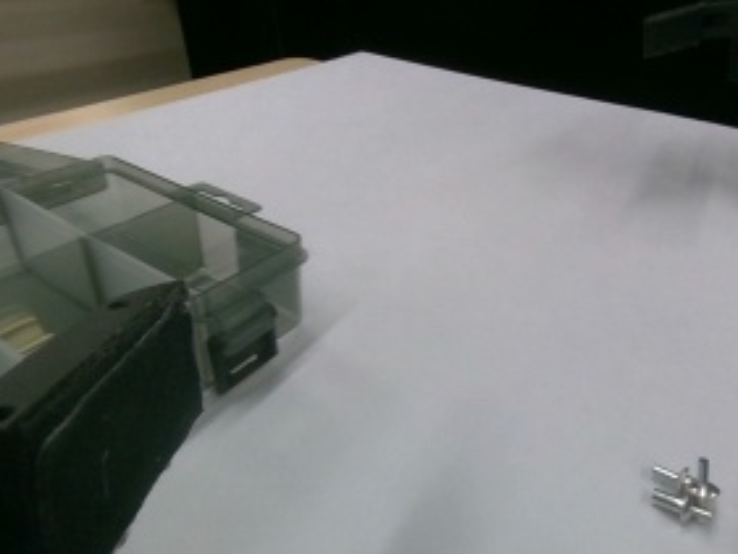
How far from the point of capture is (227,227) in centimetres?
24.5

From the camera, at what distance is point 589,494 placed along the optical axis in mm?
174

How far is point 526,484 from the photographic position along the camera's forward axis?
0.18 meters

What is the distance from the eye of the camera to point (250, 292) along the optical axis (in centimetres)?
20.2

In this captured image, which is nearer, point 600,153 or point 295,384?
point 295,384

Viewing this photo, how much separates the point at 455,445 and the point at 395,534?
0.125 ft

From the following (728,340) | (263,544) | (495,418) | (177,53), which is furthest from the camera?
(177,53)

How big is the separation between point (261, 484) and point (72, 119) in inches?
16.79

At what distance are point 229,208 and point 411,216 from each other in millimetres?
117

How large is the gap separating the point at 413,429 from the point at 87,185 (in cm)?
19.6

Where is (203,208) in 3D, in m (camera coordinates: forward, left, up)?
(0.251, 0.070, 0.029)

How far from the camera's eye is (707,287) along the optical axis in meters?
0.27

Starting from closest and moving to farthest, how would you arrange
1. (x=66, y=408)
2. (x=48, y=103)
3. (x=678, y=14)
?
(x=66, y=408) < (x=678, y=14) < (x=48, y=103)

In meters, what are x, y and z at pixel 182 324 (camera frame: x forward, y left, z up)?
(0.086, 0.027, -0.007)

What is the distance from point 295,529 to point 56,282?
4.93 inches

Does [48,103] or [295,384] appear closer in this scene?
[295,384]

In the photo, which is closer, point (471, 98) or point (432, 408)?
point (432, 408)

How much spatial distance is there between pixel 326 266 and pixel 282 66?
1.507 ft

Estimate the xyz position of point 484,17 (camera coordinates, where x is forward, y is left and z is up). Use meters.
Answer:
(0.847, -0.177, 0.397)

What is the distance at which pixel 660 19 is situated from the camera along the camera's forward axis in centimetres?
33.1

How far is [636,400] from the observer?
207 millimetres

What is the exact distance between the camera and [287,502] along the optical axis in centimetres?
17.2

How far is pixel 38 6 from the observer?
51.92 inches
